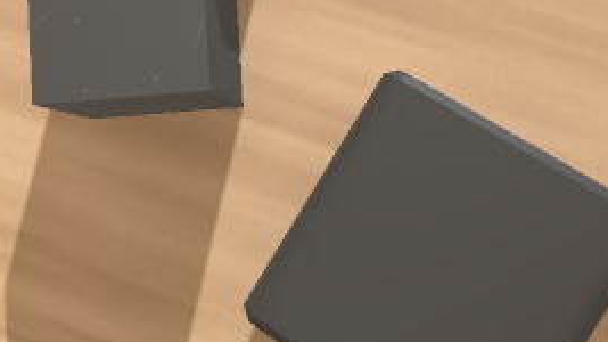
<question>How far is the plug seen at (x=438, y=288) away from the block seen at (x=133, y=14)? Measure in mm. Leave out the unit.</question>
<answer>55</answer>
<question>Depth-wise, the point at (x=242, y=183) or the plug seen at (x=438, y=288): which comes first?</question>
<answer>plug seen at (x=438, y=288)</answer>
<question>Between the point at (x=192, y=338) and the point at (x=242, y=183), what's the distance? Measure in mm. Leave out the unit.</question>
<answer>26</answer>
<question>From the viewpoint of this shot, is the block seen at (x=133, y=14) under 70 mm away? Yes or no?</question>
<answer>No.</answer>
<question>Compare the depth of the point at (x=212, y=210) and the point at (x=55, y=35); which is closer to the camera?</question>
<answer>point at (x=55, y=35)</answer>
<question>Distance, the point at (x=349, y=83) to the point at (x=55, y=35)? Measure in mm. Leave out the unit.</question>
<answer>46</answer>
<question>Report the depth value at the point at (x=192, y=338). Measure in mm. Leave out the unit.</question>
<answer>150</answer>
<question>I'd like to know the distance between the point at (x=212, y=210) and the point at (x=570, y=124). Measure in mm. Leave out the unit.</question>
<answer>56</answer>
